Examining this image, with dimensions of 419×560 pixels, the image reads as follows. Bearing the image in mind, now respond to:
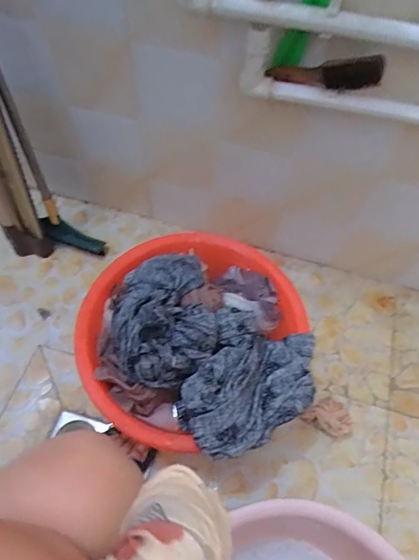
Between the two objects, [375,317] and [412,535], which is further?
[375,317]

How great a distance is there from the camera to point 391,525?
657 mm

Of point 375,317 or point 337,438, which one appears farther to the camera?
point 375,317

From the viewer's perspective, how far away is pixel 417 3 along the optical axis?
0.467 m

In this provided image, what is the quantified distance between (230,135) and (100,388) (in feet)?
1.585

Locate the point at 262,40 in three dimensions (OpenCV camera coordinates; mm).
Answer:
(70, -316, 527)

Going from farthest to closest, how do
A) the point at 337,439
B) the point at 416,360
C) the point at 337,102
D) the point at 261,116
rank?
the point at 416,360, the point at 337,439, the point at 261,116, the point at 337,102

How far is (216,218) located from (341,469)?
57.1 cm

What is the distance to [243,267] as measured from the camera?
78.1 centimetres

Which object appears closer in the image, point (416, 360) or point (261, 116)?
point (261, 116)

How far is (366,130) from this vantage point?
62.8cm

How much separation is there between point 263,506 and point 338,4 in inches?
25.69

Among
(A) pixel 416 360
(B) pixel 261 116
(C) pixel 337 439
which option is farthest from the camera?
(A) pixel 416 360

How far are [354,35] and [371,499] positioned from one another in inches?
27.64

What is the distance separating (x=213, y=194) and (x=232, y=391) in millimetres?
451

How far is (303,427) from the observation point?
0.734 m

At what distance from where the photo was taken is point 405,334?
32.99 inches

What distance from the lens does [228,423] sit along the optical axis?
561 mm

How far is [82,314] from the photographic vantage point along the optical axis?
677 millimetres

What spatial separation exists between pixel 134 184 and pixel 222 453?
0.569 meters

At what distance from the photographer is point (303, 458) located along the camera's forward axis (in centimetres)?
71.2

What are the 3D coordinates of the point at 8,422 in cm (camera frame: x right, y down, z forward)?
(-35.8, 25.4, 70.7)

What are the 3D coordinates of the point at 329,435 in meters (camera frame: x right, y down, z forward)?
(0.218, 0.282, 0.722)
